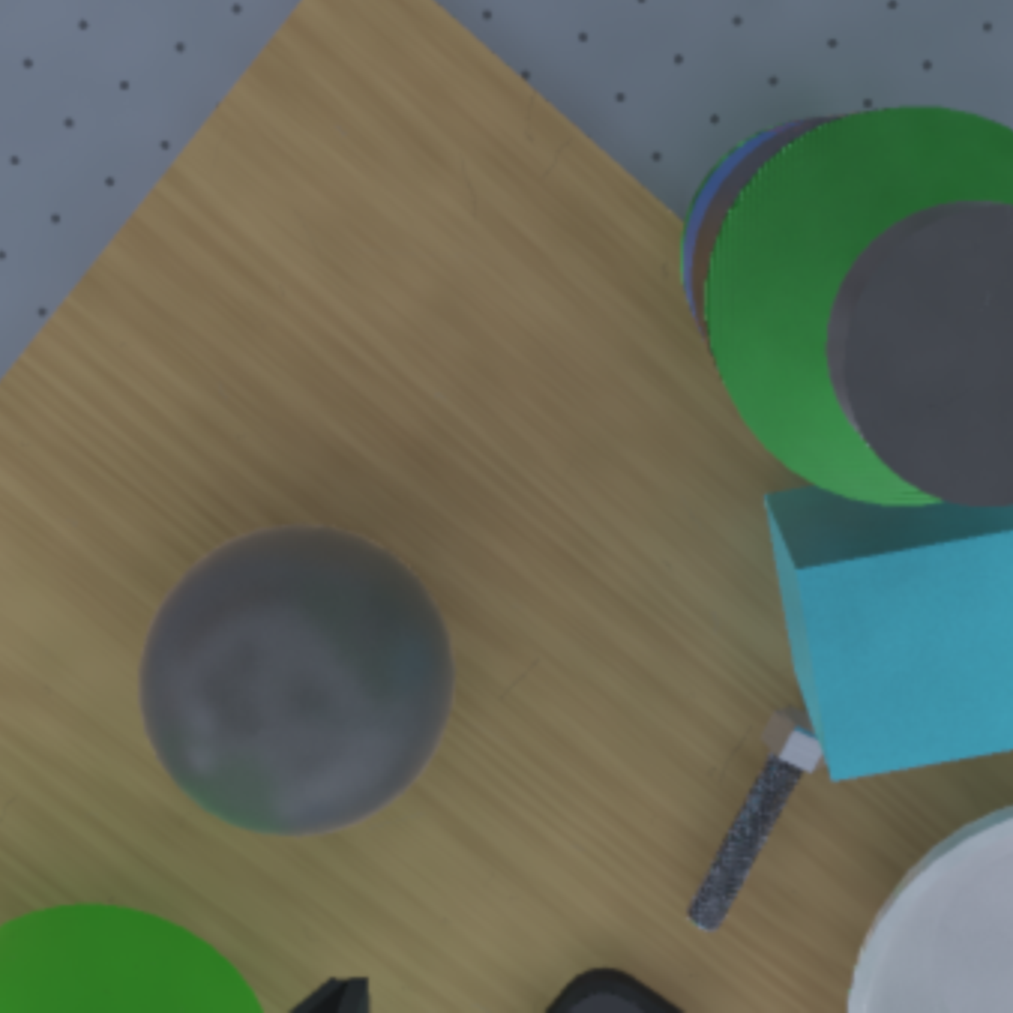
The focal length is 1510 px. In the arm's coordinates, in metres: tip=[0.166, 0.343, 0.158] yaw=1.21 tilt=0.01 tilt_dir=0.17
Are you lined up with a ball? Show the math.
Ball: pixel (298, 678)
Spot straight below the gripper: (665, 499)
Offset right in the picture ≈ -0.061 m
Offset up in the picture ≈ -0.019 m
Picture right, in the arm's axes = (cos(yaw), sin(yaw)) = (cos(1.21), sin(1.21)) = (0.353, 0.936)
Picture up, in the arm's axes = (-sin(yaw), cos(yaw)) = (-0.936, 0.353)
Move = offset right · picture right + offset up · picture up = -0.061 · (0.353, 0.936) + (-0.019) · (-0.936, 0.353) = (-0.004, -0.064) m
Target = tip + move = (0.166, 0.343) + (-0.004, -0.064) = (0.162, 0.279) m
Length of the move = √((-0.004)² + (-0.064)²) = 0.064 m
Lined up (within 0.02 m)? 0.064 ≥ 0.02, so no
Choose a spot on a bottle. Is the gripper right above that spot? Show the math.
Bottle: pixel (924, 319)
Spot straight below the gripper: (665, 499)
Offset right in the picture ≈ 0.020 m
Offset up in the picture ≈ 0.052 m
Picture right, in the arm's axes = (cos(yaw), sin(yaw)) = (cos(1.21), sin(1.21)) = (0.353, 0.936)
Picture up, in the arm's axes = (-sin(yaw), cos(yaw)) = (-0.936, 0.353)
Move = offset right · picture right + offset up · picture up = 0.020 · (0.353, 0.936) + 0.052 · (-0.936, 0.353) = (-0.042, 0.037) m
Target = tip + move = (0.166, 0.343) + (-0.042, 0.037) = (0.124, 0.380) m
Length of the move = √((-0.042)² + 0.037²) = 0.056 m
Lined up (within 0.02 m)? 0.056 ≥ 0.02, so no
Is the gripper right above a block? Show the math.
Block: pixel (930, 627)
Spot straight below the gripper: (665, 499)
Offset right in the picture ≈ 0.043 m
Offset up in the picture ≈ -0.008 m
Picture right, in the arm's axes = (cos(yaw), sin(yaw)) = (cos(1.21), sin(1.21)) = (0.353, 0.936)
Picture up, in the arm's axes = (-sin(yaw), cos(yaw)) = (-0.936, 0.353)
Move = offset right · picture right + offset up · picture up = 0.043 · (0.353, 0.936) + (-0.008) · (-0.936, 0.353) = (0.023, 0.037) m
Target = tip + move = (0.166, 0.343) + (0.023, 0.037) = (0.189, 0.380) m
Length of the move = √(0.023² + 0.037²) = 0.044 m
Lined up (within 0.02 m)? 0.044 ≥ 0.02, so no
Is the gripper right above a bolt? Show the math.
Bolt: pixel (756, 813)
Spot straight below the gripper: (665, 499)
Offset right in the picture ≈ 0.020 m
Offset up in the picture ≈ -0.062 m
Picture right, in the arm's axes = (cos(yaw), sin(yaw)) = (cos(1.21), sin(1.21)) = (0.353, 0.936)
Picture up, in the arm's axes = (-sin(yaw), cos(yaw)) = (-0.936, 0.353)
Move = offset right · picture right + offset up · picture up = 0.020 · (0.353, 0.936) + (-0.062) · (-0.936, 0.353) = (0.065, -0.003) m
Target = tip + move = (0.166, 0.343) + (0.065, -0.003) = (0.231, 0.340) m
Length of the move = √(0.065² + (-0.003)²) = 0.065 m
Lined up (within 0.02 m)? 0.065 ≥ 0.02, so no
